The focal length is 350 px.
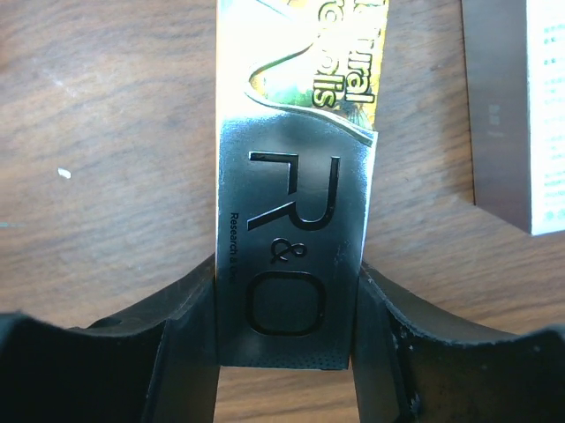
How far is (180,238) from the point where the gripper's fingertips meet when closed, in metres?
0.048

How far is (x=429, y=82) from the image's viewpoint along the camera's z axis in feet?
0.434

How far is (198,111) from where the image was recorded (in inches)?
5.39

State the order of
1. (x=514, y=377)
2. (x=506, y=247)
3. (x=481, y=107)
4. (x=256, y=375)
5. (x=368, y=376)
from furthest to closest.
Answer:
(x=256, y=375), (x=506, y=247), (x=481, y=107), (x=368, y=376), (x=514, y=377)

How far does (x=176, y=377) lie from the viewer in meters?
0.073

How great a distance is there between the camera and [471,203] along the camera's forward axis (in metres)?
0.146

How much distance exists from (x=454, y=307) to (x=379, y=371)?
9.9 centimetres

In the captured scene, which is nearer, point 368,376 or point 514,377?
point 514,377

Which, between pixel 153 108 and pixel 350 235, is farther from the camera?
pixel 153 108

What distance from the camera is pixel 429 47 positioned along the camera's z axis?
129 millimetres

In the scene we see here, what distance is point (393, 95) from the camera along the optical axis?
134 mm

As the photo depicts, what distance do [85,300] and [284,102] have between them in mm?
137

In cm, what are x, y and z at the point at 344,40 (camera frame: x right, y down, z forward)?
(1.5, -4.8, 9.4)

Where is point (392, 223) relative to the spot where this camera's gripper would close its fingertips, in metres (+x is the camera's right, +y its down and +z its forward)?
(0.046, -0.015, 0.000)

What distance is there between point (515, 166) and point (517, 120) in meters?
0.015

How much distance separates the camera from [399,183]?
14.4cm

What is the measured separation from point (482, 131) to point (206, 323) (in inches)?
4.61

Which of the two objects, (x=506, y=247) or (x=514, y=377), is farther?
(x=506, y=247)

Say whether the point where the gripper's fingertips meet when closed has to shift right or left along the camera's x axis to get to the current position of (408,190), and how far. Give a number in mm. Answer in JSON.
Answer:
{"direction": "right", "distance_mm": 51}

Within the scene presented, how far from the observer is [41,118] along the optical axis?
0.455 feet

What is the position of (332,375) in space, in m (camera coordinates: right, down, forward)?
(0.022, 0.080, 0.174)

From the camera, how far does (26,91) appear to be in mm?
136

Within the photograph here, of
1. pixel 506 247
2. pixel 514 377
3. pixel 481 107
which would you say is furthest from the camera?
pixel 506 247

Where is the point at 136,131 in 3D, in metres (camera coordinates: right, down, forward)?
(-0.062, -0.035, 0.140)

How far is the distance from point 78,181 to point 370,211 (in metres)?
0.125

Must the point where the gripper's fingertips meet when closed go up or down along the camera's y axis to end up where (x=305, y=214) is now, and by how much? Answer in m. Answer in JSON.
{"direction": "up", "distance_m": 0.019}

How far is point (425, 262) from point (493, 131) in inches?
2.42
